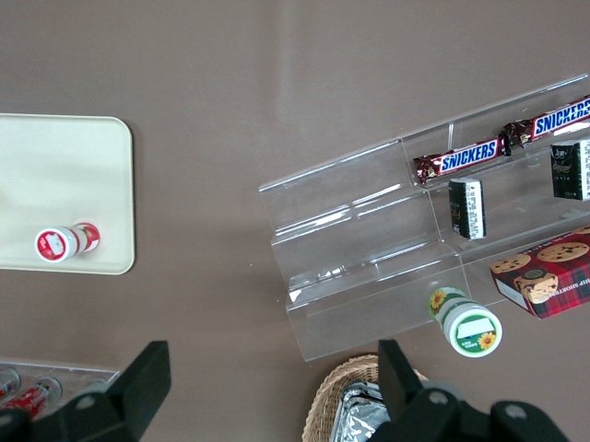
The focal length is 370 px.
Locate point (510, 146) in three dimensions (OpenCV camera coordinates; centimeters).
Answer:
(28.7, -9.8, 50.5)

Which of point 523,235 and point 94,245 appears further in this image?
point 94,245

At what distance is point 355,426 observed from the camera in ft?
1.85

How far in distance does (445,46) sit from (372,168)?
20.9cm

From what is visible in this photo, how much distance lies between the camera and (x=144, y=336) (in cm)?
63.5

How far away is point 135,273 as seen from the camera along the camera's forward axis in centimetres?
61.8

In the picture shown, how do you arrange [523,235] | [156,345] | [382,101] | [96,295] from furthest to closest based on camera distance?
1. [96,295]
2. [382,101]
3. [523,235]
4. [156,345]

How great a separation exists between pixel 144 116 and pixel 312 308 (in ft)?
1.32

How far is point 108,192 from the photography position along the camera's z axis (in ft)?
1.98

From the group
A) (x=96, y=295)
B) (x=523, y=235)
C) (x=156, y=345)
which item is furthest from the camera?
(x=96, y=295)

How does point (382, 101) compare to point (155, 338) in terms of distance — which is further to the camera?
point (155, 338)

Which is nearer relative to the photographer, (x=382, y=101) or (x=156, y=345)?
(x=156, y=345)

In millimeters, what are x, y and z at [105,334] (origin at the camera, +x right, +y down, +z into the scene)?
(-340, 203, 641)

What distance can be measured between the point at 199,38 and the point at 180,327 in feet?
1.54

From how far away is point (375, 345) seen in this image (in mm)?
616

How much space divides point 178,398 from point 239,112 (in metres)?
0.51

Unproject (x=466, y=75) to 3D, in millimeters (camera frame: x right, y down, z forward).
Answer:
(251, -217, 556)

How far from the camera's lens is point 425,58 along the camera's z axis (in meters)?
0.55

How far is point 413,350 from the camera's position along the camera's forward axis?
620 mm

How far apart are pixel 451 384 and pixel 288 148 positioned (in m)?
0.48

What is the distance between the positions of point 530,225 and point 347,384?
0.38m

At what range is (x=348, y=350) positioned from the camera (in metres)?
0.62

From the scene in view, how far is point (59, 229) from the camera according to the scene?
53.0 cm
